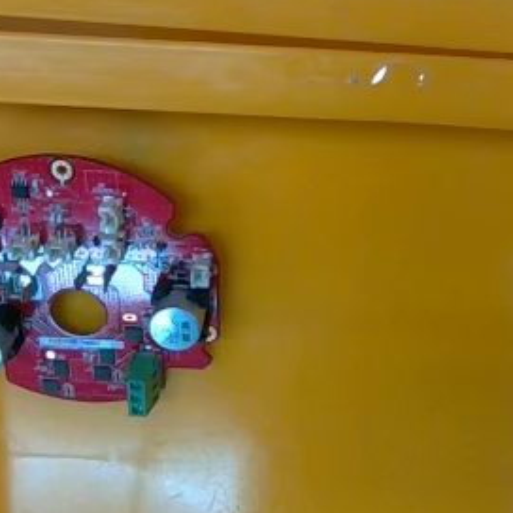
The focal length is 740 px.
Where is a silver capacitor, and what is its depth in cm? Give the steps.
Pixel: (174, 321)
Opposite edges: (158, 300), (194, 344)
Size in pixels = √((194 − 158)² + (344 − 300)²) = 57 px
Real size ≈ 1.7 cm
Depth = focal length × real size / size in pixels = 740 × 1.7 / 57 = 22.1 cm
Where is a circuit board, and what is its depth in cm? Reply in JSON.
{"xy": [19, 238], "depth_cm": 22.6}
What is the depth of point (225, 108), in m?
0.163
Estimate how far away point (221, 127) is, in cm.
22.5
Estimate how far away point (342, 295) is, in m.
0.248
